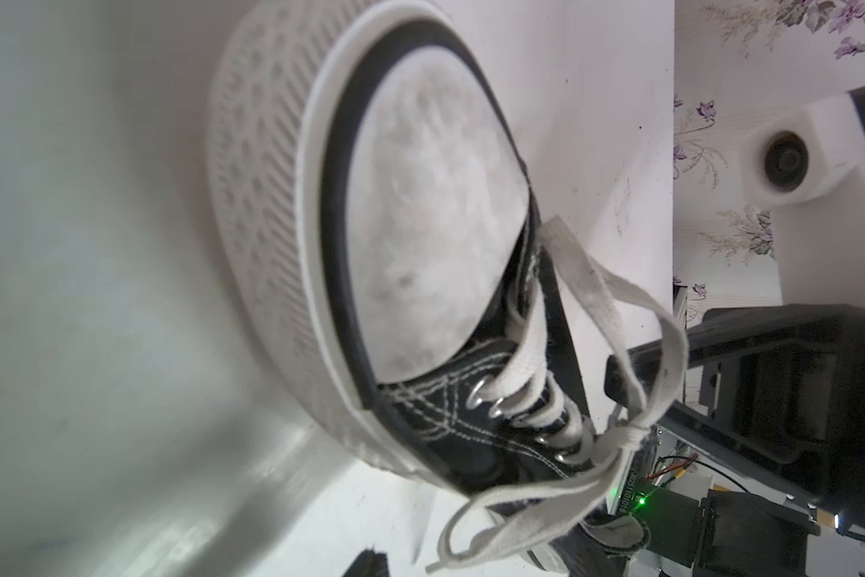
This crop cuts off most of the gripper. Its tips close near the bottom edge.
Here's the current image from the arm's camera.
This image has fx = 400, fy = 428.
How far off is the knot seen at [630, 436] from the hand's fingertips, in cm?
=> Around 6.2 centimetres, I'd say.
